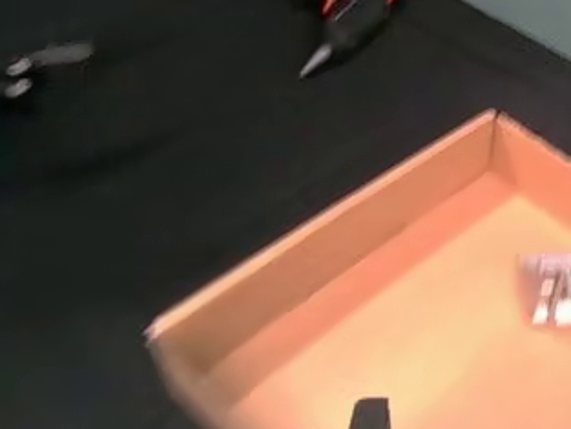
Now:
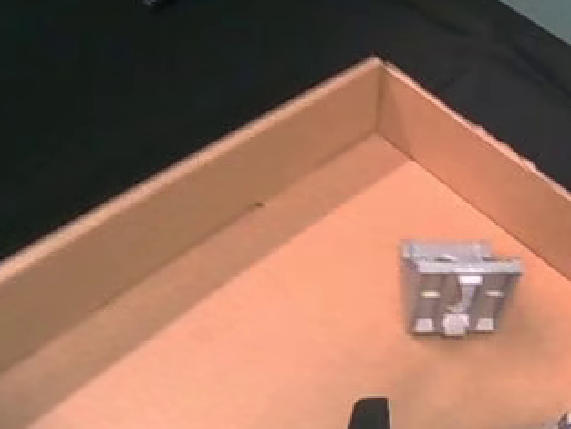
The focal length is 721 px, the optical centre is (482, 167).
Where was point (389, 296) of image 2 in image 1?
[510, 296]
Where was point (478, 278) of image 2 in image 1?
out of view
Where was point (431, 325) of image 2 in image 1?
[545, 318]
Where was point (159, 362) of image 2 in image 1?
[346, 342]
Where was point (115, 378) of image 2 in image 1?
[316, 353]
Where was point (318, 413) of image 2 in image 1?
[466, 379]
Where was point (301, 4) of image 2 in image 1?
[419, 72]
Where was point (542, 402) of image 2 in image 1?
out of view
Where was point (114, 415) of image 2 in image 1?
[318, 378]
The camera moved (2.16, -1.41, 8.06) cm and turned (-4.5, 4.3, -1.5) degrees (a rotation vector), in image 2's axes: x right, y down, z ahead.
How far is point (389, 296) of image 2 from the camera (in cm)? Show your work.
Match in image 1: (510, 296)
Lens distortion: small
Without the rotation = (510, 296) rotated by (4.5, -4.3, 1.5) degrees = (453, 238)
Disparity in x = 453 − 389 = 64 px
Pixels from centre = 453 − 482 = -29 px
Depth = (focal length × move right − pixels from centre × move ahead) ÷ disparity = (721 × 2.16 − (-29) × 8.06) ÷ 64 = (1557.36 − (-233.74)) ÷ 64 = 1791.1 ÷ 64 = 28.0 cm
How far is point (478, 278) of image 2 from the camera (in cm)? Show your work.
Match in image 1: out of view, so can't triangulate
Estimated depth ≈ 23.8 cm
